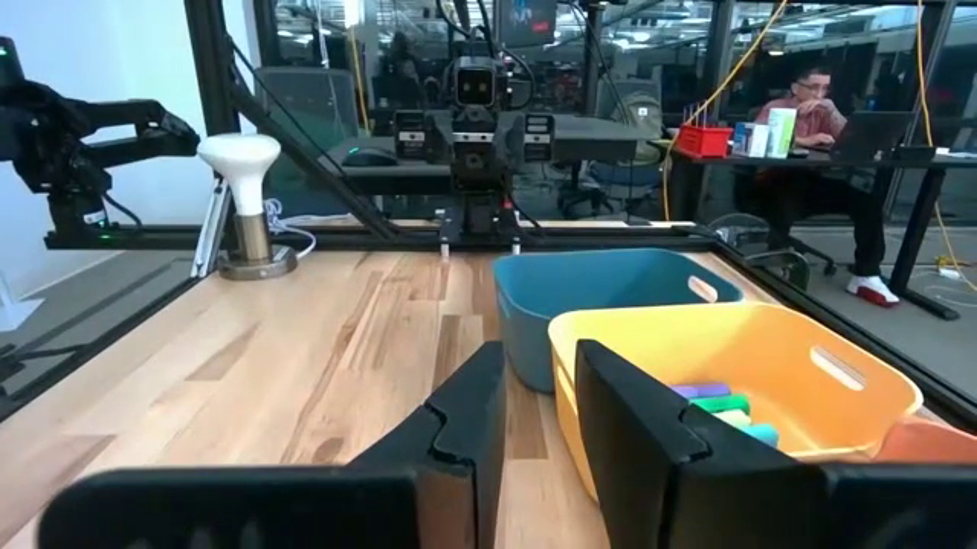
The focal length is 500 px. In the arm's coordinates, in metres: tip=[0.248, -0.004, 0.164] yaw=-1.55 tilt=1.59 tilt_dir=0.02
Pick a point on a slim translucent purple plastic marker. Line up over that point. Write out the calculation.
Slim translucent purple plastic marker: pixel (704, 389)
Going straight down, the gripper lands: below the image
Gap right in the image ≈ 0.155 m
Gap up in the image ≈ 0.234 m
Image right, in the arm's axes = (cos(yaw), sin(yaw)) = (cos(-1.55), sin(-1.55)) = (0.021, -1.000)
Image up, in the arm's axes = (-sin(yaw), cos(yaw)) = (1.000, 0.021)
Move = gap right × image right + gap up × image up = 0.155 × (0.021, -1.000) + 0.234 × (1.000, 0.021) = (0.237, -0.150) m
Goal = tip + move = (0.248, -0.004) + (0.237, -0.150) = (0.485, -0.154) m
Distance to move = √(0.237² + (-0.150)²) = 0.280 m
Lined up before the move (within 0.02 m)? 0.280 ≥ 0.02, so no
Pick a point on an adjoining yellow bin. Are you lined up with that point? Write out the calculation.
Adjoining yellow bin: pixel (822, 389)
Going straight down, the gripper lands: below the image
Gap right in the image ≈ 0.226 m
Gap up in the image ≈ 0.206 m
Image right, in the arm's axes = (cos(yaw), sin(yaw)) = (cos(-1.55), sin(-1.55)) = (0.021, -1.000)
Image up, in the arm's axes = (-sin(yaw), cos(yaw)) = (1.000, 0.021)
Move = gap right × image right + gap up × image up = 0.226 × (0.021, -1.000) + 0.206 × (1.000, 0.021) = (0.211, -0.222) m
Goal = tip + move = (0.248, -0.004) + (0.211, -0.222) = (0.459, -0.226) m
Distance to move = √(0.211² + (-0.222)²) = 0.306 m
Lined up (within 0.02 m)? 0.306 ≥ 0.02, so no
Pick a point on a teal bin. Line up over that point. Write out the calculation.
Teal bin: pixel (551, 284)
Going straight down, the gripper lands: below the image
Gap right in the image ≈ 0.053 m
Gap up in the image ≈ 0.380 m
Image right, in the arm's axes = (cos(yaw), sin(yaw)) = (cos(-1.55), sin(-1.55)) = (0.021, -1.000)
Image up, in the arm's axes = (-sin(yaw), cos(yaw)) = (1.000, 0.021)
Move = gap right × image right + gap up × image up = 0.053 × (0.021, -1.000) + 0.380 × (1.000, 0.021) = (0.381, -0.045) m
Goal = tip + move = (0.248, -0.004) + (0.381, -0.045) = (0.629, -0.049) m
Distance to move = √(0.381² + (-0.045)²) = 0.384 m
Lined up before the move (within 0.02 m)? 0.384 ≥ 0.02, so no
